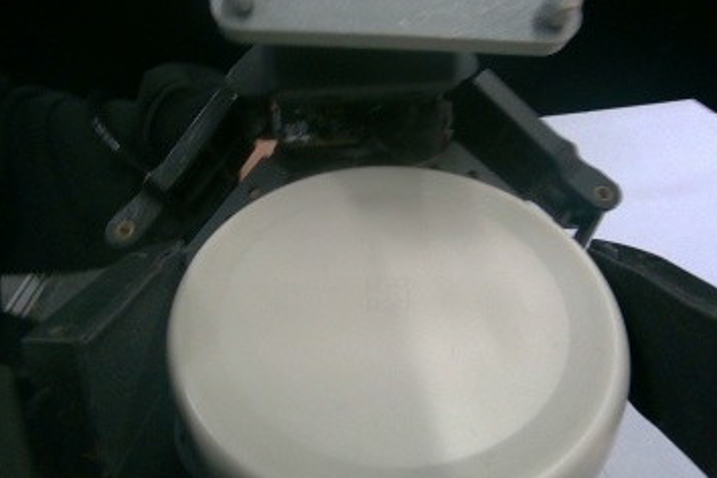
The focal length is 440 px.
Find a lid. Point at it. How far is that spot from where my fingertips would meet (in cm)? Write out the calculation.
Where the fingertips would meet: at (378, 260), depth ≈ 11.2 cm
Lid: at (400, 347), depth ≈ 6.9 cm
Ahead = object depth - fingertip depth = 6.9 - 11.2 = -4.3 cm
Right of the fingertips ≈ 0.0 cm
Down from the fingertips ≈ 1.1 cm
Straight-line distance = √(ahead² + right² + down²) = √((-4.3)² + 0.0² + 1.1²) = 4.4 cm
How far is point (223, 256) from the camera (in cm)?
8.1
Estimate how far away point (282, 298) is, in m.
0.075
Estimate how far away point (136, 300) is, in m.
0.069
